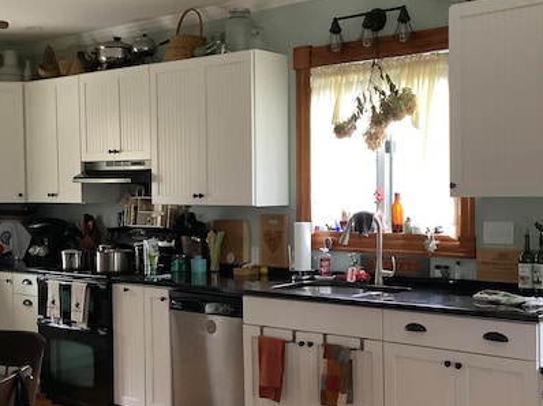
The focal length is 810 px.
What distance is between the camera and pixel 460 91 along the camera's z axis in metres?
3.85

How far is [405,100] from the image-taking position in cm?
420

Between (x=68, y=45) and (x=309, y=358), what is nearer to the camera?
(x=309, y=358)

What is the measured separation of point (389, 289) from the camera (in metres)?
4.28

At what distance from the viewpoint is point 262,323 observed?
429cm

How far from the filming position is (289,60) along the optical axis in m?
5.03

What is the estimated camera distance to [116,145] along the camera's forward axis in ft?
18.6

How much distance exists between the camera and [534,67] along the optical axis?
3595 millimetres

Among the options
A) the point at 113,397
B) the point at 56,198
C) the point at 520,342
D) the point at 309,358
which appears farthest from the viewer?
the point at 56,198

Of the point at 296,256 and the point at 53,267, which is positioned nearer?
the point at 296,256

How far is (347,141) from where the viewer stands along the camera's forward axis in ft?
15.8

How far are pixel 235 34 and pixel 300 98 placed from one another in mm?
580

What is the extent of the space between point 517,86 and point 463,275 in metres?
1.10

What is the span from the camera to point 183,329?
4.71 metres

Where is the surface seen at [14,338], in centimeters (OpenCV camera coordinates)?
(-91, 48, 289)

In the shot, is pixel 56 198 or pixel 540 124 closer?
pixel 540 124

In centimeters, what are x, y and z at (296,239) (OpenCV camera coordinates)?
(15, 21, 472)

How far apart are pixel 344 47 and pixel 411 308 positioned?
176 centimetres

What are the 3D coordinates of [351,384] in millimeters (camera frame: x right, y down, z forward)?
(388, 886, 3884)

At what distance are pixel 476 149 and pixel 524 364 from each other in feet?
3.48

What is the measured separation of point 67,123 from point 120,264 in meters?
1.28

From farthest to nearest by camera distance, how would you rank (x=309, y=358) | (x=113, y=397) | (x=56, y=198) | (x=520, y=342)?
(x=56, y=198), (x=113, y=397), (x=309, y=358), (x=520, y=342)

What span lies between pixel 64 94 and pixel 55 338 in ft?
5.89
